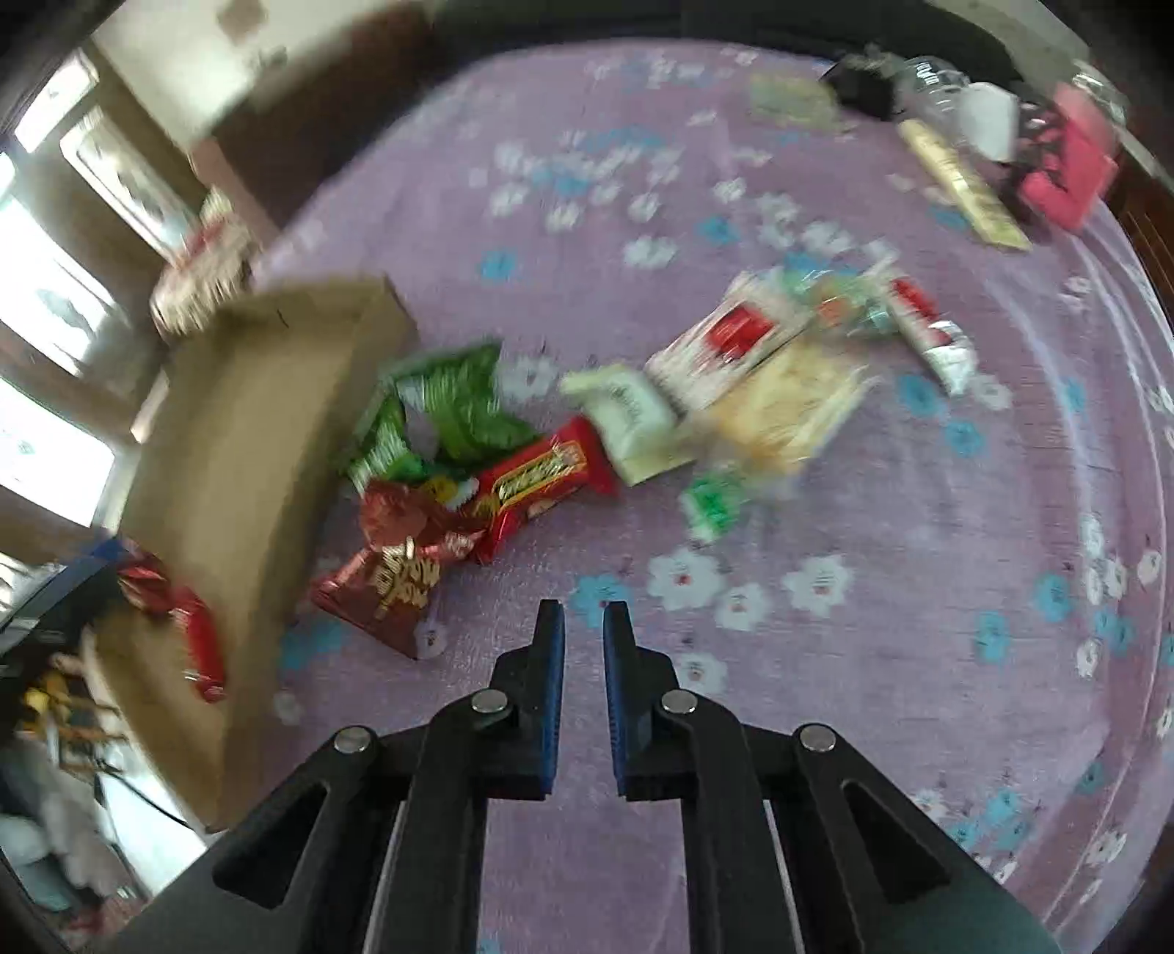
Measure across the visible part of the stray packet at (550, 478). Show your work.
True size ~ 5.2 cm
Edges: (479, 518), (602, 450)
Apparent size = sqrt((602 - 479)**2 + (518 - 450)**2) = 141 px
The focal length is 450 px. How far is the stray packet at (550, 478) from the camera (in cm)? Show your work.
Distance from the camera = focal length * true size / apparent size = 450 * 5.2 / 141 = 16.6 cm
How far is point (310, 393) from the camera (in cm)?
22.3
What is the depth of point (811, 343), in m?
0.16
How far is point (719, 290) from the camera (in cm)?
19.3
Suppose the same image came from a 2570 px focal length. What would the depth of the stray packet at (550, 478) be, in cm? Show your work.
Distance from the camera = focal length * true size / apparent size = 2570 * 5.2 / 141 = 94.8 cm
